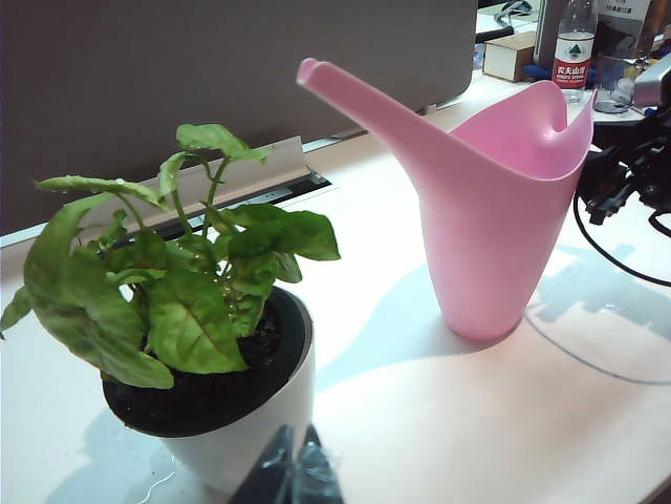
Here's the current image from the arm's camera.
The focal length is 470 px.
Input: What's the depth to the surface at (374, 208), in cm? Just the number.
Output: 70.2
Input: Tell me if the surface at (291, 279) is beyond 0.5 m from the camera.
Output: No
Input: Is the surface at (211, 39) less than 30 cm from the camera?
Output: No
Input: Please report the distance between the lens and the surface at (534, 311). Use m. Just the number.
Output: 0.502
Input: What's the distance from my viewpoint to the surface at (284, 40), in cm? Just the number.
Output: 74.0
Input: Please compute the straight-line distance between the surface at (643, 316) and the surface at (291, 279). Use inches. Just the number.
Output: 15.3
